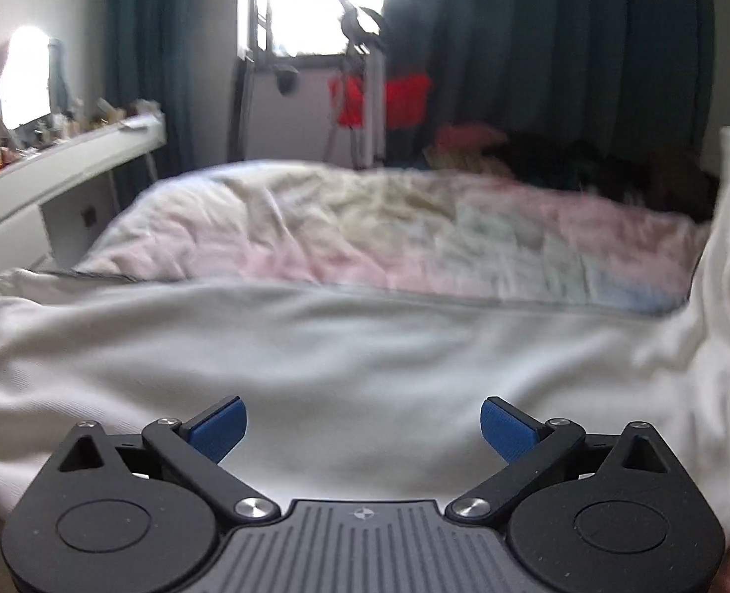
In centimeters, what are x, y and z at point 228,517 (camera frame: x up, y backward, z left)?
(-4.1, -5.8, 2.6)

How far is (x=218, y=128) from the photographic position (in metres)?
1.698

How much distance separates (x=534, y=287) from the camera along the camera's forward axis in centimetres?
40.4

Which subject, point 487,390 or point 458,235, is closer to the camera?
point 487,390

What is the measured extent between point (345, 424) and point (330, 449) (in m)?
0.018

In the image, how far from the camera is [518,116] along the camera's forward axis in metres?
1.427

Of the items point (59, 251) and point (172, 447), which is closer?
point (172, 447)

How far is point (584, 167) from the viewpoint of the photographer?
1143 mm

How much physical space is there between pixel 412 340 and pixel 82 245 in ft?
6.278

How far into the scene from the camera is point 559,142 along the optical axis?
132.6cm

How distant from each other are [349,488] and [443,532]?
0.416 ft

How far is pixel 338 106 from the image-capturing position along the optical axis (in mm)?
1168

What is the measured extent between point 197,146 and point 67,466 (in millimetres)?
2062

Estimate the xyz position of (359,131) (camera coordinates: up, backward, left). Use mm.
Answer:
(572, -1201, 18)

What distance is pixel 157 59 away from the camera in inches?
56.93

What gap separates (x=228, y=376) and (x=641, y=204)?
1.580 m

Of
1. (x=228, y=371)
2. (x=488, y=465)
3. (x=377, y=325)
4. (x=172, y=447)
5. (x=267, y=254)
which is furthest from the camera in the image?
(x=267, y=254)

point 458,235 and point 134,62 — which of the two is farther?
point 134,62

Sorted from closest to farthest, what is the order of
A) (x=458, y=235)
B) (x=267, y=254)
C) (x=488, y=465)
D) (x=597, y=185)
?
(x=488, y=465) → (x=267, y=254) → (x=458, y=235) → (x=597, y=185)

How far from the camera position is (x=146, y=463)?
80 mm

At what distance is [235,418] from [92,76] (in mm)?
2230

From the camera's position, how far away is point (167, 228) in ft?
1.373

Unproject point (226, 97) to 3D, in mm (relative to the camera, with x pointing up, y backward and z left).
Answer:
(1034, -1625, 714)
